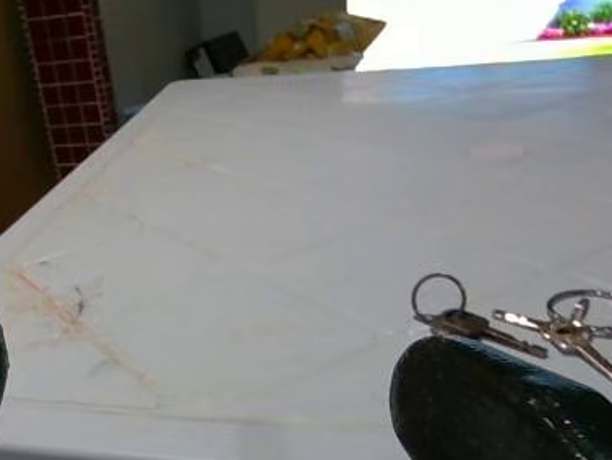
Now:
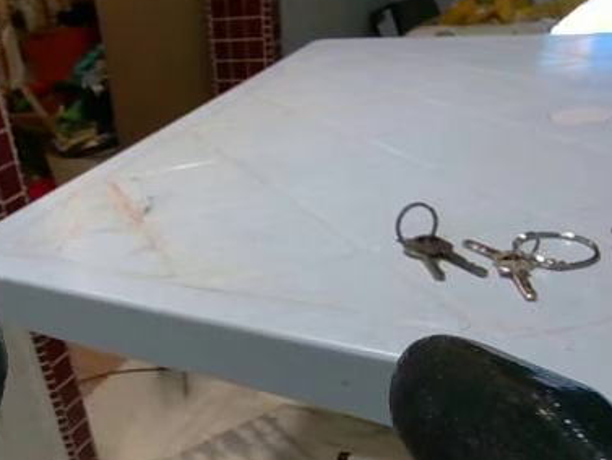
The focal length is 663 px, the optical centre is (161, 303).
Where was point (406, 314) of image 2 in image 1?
hidden
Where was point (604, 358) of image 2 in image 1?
out of view
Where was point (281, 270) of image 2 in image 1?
[302, 377]
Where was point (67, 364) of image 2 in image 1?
out of view
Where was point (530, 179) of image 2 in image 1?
[501, 226]
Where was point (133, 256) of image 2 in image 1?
[96, 377]
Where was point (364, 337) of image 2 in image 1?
out of view
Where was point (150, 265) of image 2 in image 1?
[127, 390]
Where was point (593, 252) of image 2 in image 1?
out of view
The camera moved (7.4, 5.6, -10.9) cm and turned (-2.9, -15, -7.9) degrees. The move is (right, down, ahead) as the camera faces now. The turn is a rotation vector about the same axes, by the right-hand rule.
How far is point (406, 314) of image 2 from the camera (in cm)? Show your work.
In image 1: hidden, so can't triangulate
Estimated depth ≈ 34.6 cm
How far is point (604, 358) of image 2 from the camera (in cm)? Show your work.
In image 1: out of view, so can't triangulate
Estimated depth ≈ 29.1 cm
